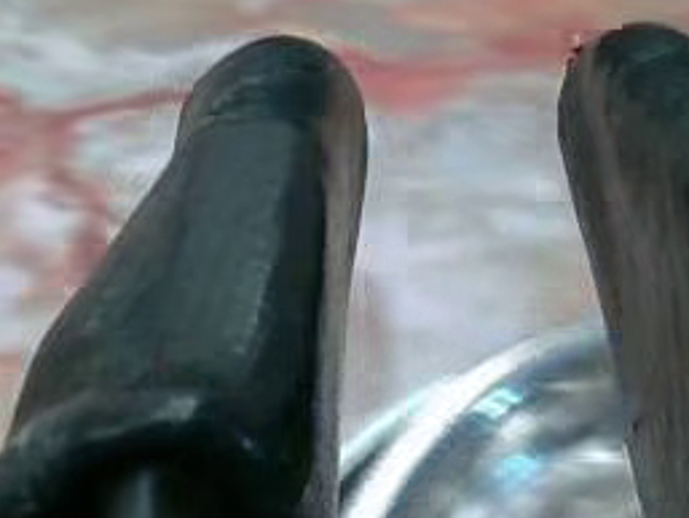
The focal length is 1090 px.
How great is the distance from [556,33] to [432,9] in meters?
0.05

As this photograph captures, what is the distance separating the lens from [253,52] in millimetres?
101

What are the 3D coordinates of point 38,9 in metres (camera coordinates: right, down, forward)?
(-0.125, -0.103, 0.459)

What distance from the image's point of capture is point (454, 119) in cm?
35.7

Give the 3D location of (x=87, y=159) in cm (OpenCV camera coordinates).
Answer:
(-8.2, -3.2, 35.6)

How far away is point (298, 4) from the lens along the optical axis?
1.454ft

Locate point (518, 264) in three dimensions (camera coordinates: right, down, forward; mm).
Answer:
(48, 1, 292)

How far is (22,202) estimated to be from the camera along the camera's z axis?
339 millimetres

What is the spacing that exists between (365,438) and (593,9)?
0.811 ft

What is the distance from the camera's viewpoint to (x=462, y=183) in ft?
1.07

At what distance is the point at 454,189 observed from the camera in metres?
0.33

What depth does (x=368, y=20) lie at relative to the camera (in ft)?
1.40

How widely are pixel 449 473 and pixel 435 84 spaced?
21.3 cm

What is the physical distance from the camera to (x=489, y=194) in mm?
321

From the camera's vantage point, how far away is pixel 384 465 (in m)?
0.19

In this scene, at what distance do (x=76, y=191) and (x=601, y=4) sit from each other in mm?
216
